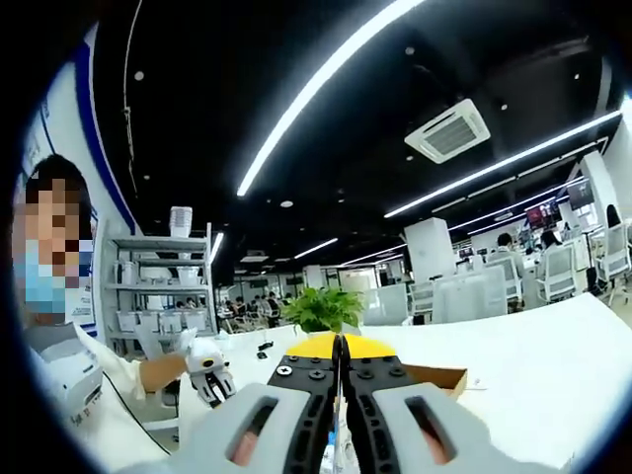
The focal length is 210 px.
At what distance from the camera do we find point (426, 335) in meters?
0.85

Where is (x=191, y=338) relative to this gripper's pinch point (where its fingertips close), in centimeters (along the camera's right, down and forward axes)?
(-27.5, 12.5, 16.1)

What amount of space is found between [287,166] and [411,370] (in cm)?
287.0

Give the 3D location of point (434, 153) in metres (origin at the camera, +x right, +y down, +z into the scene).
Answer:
(1.356, -1.176, 2.384)

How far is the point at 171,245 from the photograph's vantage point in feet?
6.79

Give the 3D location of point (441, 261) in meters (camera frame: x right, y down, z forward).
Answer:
(2.813, 0.521, 4.847)

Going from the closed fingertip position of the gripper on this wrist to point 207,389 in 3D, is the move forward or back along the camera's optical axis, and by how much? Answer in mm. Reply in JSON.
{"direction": "forward", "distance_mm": 130}

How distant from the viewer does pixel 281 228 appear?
14.432 feet

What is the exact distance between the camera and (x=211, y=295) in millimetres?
2005

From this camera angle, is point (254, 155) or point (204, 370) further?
point (254, 155)

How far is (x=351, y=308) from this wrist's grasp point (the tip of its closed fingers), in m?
0.79

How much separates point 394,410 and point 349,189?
363.9 cm

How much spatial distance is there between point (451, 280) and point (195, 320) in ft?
8.25

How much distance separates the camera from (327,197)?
12.160 feet

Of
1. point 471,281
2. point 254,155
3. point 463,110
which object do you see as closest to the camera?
point 471,281

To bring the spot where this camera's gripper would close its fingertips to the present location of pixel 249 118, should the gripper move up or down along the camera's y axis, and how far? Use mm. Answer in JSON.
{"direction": "up", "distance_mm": 1370}

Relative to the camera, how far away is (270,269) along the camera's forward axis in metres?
5.31

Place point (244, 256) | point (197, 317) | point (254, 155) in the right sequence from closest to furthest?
point (197, 317) < point (254, 155) < point (244, 256)

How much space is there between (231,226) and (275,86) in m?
3.14

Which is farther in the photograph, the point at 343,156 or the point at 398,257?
the point at 398,257

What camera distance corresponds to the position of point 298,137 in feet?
7.42

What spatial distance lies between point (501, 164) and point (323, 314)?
4.01 m

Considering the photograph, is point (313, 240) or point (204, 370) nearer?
point (204, 370)

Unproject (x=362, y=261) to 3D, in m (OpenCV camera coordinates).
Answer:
(0.749, 0.504, 5.157)

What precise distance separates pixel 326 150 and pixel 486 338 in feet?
8.56

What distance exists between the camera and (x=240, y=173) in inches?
105.55

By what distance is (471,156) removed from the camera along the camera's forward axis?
269.2 cm
